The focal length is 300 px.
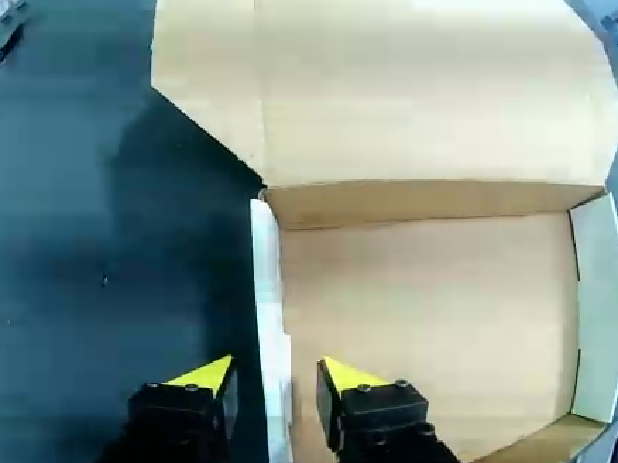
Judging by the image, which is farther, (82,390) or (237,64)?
(82,390)

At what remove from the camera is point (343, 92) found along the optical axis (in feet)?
0.280

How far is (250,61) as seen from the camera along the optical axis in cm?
8.3

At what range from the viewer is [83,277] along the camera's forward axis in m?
0.122

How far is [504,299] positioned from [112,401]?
20.8 centimetres

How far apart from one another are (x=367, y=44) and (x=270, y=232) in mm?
72

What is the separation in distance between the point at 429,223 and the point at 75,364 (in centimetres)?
19.7

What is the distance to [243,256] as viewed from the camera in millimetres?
128

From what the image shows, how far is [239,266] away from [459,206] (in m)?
0.100

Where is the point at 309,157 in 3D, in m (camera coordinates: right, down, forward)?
(0.000, -0.023, 0.089)

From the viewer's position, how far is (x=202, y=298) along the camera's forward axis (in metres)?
0.123

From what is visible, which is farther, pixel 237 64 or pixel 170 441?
pixel 237 64

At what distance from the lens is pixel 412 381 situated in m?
0.117

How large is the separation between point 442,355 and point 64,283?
19.8 cm

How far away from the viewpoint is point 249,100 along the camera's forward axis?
0.279ft

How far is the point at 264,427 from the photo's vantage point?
11.3 cm

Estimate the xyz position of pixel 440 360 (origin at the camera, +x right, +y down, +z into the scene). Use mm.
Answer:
(63, 58, 119)

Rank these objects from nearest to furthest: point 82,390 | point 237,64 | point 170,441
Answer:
point 170,441
point 237,64
point 82,390

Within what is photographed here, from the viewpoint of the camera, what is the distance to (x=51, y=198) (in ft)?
0.427

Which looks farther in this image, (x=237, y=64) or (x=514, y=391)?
(x=514, y=391)

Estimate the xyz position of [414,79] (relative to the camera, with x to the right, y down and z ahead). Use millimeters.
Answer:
(36, -51, 86)

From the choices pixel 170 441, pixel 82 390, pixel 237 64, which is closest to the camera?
pixel 170 441

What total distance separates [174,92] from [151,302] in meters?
0.093
